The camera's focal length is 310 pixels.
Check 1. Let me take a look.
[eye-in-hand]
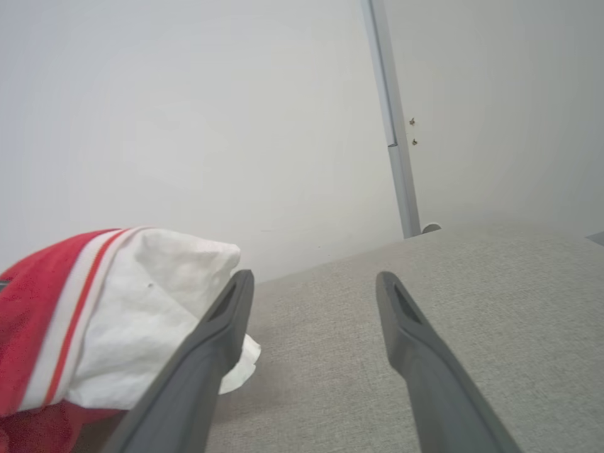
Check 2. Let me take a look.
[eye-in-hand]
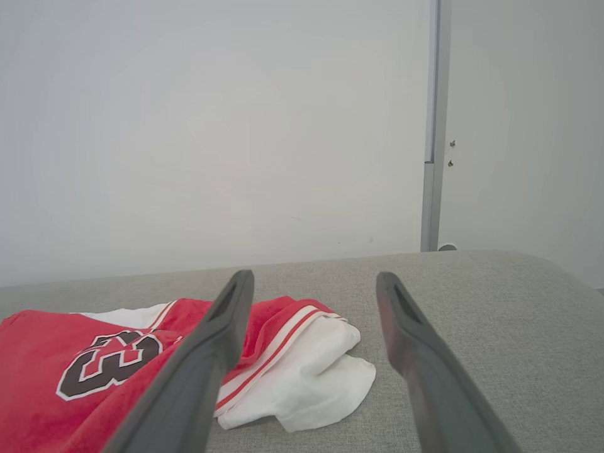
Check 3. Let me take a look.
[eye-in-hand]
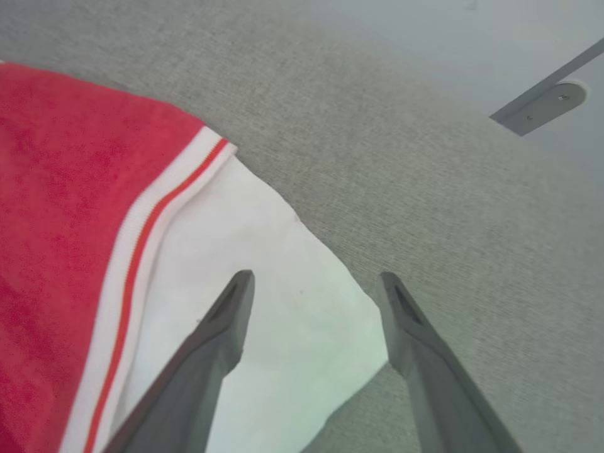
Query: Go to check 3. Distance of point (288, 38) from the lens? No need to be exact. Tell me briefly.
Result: Point (288, 38) lies at roughly 0.18 metres from the camera.
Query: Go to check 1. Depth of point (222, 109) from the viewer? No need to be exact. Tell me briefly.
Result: Point (222, 109) sits 0.50 metres from the camera.
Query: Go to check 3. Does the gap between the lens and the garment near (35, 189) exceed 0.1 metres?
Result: yes
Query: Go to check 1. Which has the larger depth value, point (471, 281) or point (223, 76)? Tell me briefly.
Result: As for point (471, 281) and point (223, 76), the farther away is point (223, 76).
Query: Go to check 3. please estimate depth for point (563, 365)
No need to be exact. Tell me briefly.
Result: Relative to the camera, point (563, 365) sits at a depth of 0.19 metres.
